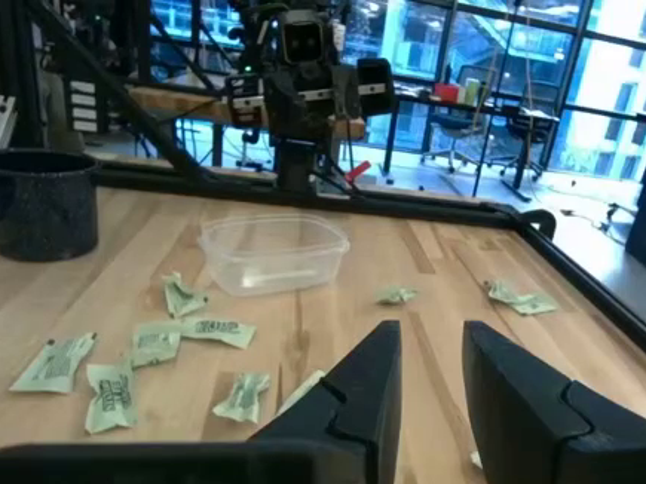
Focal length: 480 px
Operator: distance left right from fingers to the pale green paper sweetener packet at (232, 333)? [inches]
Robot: 5.8 to the left
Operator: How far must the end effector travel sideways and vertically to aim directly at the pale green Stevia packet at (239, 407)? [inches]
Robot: 4.5 to the left and 5.6 down
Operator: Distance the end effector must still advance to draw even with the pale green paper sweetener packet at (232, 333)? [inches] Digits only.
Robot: 10.0
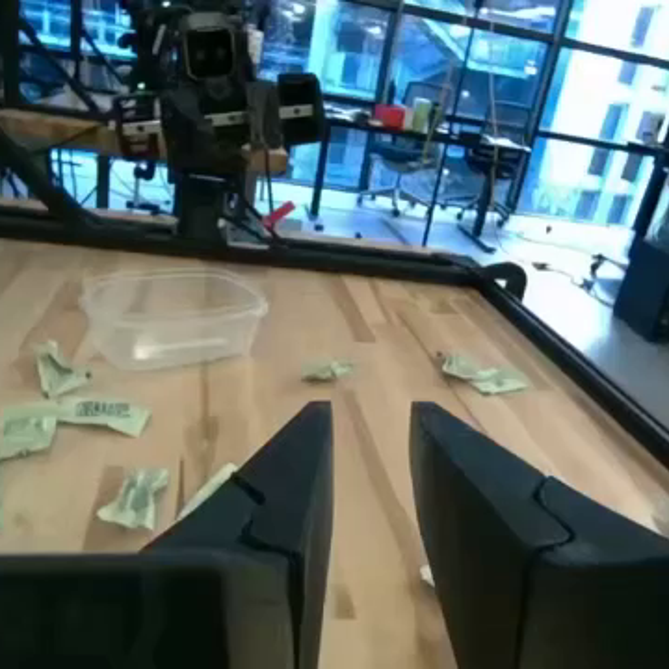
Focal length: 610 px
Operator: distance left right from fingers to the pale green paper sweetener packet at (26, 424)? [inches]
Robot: 7.8 to the left
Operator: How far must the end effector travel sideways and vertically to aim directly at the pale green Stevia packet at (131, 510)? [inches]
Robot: 4.5 to the left and 5.6 down
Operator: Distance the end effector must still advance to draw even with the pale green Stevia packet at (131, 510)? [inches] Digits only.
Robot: 6.5
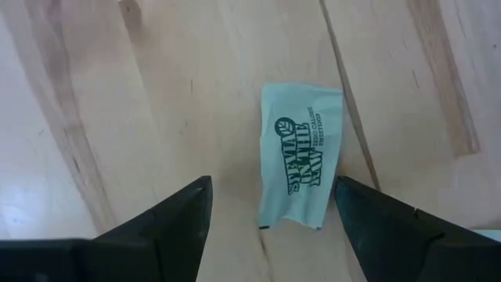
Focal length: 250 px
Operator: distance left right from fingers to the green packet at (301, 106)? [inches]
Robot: 0.4 to the right
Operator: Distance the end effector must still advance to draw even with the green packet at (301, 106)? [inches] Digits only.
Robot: 0.3
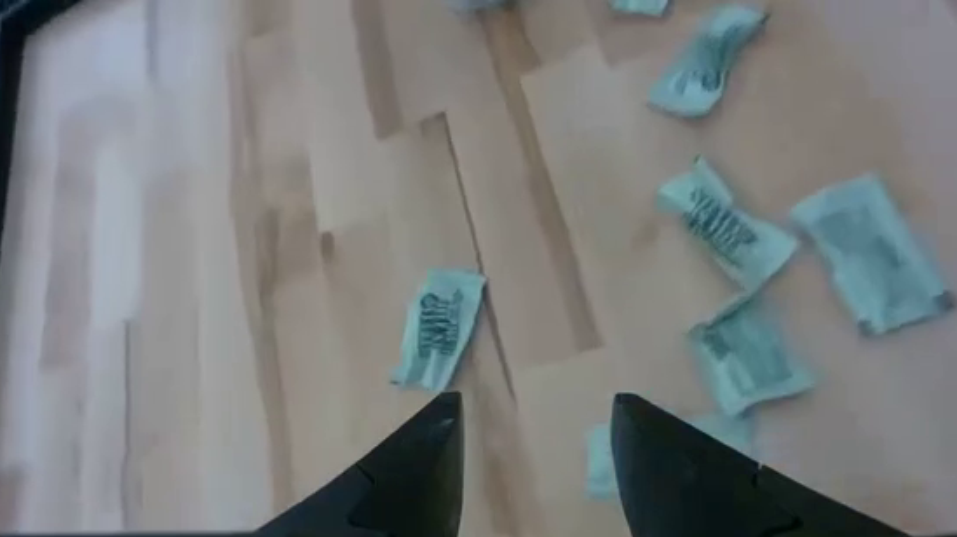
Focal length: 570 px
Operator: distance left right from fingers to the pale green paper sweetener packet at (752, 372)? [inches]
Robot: 3.6 to the right
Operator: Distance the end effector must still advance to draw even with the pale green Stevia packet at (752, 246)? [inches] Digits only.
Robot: 5.0
